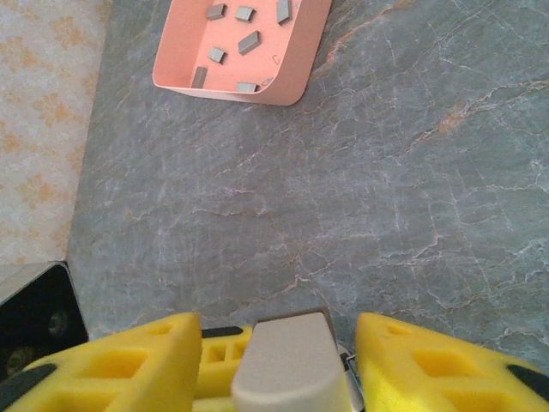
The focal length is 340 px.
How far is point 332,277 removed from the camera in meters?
0.242

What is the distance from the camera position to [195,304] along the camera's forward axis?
327 mm

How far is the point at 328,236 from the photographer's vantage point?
0.816ft

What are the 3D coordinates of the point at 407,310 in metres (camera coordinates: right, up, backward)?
(0.080, -0.067, -0.208)

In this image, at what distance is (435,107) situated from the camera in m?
0.215

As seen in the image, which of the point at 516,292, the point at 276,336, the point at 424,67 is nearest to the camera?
the point at 276,336

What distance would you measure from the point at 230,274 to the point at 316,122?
0.153 m

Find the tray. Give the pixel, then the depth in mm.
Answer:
(292, 69), 255 mm

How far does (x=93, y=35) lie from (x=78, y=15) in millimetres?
37

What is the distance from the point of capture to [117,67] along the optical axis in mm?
513

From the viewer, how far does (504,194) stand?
185mm

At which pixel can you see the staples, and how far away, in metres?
(249, 41), 0.321 metres

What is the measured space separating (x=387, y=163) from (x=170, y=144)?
26.2cm

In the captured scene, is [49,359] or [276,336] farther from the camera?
[276,336]

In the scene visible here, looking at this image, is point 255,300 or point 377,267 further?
point 255,300

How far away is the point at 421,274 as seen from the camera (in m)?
0.205

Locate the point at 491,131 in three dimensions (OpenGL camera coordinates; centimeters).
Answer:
(12.4, 4.2, -19.3)

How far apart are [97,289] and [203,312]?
0.219 meters

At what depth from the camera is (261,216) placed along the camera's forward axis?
29.1 centimetres
